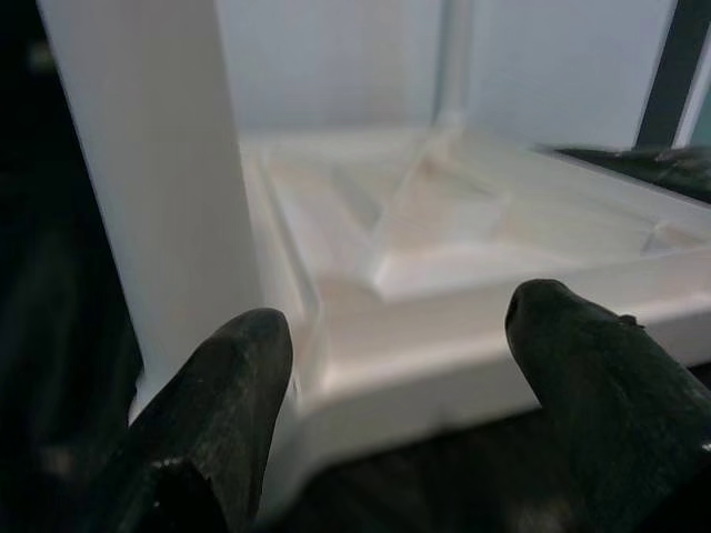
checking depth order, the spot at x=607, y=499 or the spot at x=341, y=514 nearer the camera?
The spot at x=607, y=499.

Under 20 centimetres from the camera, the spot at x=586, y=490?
Yes.

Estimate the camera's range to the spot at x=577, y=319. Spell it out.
Eight centimetres.

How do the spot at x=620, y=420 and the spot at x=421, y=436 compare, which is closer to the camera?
The spot at x=620, y=420.

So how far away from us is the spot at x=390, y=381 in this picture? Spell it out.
Seventeen centimetres.

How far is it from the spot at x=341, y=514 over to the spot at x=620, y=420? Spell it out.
Thirteen centimetres.

